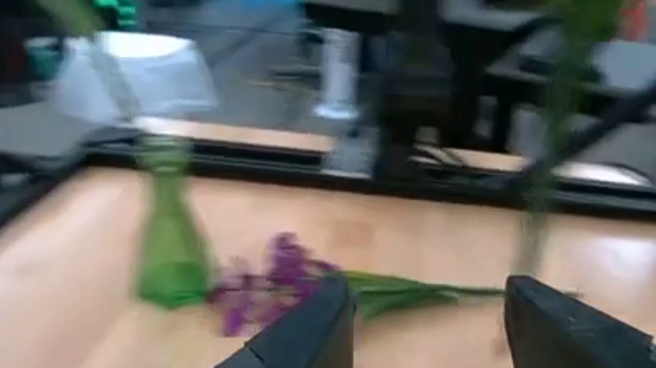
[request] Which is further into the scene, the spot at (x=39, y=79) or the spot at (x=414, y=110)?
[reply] spot at (x=39, y=79)
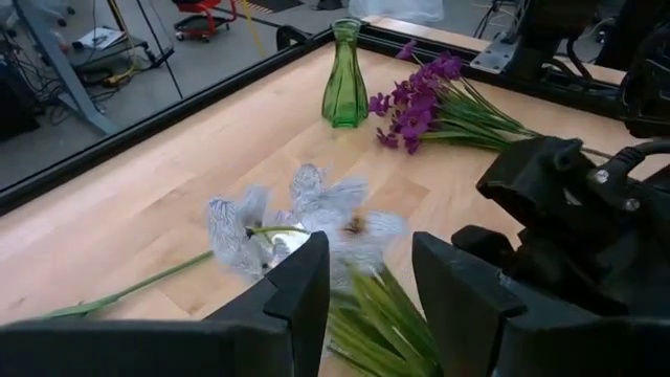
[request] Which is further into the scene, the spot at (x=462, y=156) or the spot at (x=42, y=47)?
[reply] spot at (x=42, y=47)
